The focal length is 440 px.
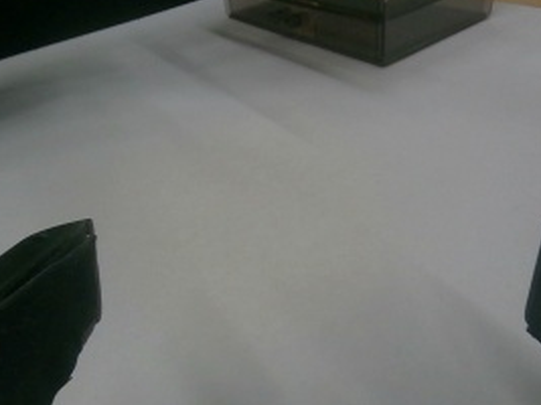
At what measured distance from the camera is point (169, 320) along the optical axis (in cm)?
18.0

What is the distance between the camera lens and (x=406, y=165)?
0.240 meters

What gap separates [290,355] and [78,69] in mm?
375

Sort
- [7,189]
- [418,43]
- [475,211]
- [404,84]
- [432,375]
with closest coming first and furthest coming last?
[432,375] → [475,211] → [7,189] → [404,84] → [418,43]

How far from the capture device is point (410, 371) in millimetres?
150

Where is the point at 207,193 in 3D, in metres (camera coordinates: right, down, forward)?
(-0.035, -0.005, 0.244)

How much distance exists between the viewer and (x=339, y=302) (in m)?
0.176

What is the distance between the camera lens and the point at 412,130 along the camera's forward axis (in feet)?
0.870

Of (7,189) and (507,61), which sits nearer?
(7,189)

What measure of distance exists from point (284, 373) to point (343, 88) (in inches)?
8.83

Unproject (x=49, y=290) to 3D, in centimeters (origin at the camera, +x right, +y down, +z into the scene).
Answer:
(-3.5, 1.4, 6.9)

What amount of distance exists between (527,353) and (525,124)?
0.155 meters

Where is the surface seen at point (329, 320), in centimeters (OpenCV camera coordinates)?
(2.3, 4.6, 17.0)

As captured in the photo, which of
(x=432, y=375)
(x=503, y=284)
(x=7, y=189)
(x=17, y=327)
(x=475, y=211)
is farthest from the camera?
(x=7, y=189)

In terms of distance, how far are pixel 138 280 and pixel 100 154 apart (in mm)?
127

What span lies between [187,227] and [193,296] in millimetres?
46

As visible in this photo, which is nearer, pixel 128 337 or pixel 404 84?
pixel 128 337

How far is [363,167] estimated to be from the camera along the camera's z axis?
0.801ft

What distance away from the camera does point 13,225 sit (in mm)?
246

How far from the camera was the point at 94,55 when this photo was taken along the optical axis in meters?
0.453

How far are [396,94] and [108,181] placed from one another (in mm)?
197

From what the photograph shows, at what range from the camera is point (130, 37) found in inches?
18.94
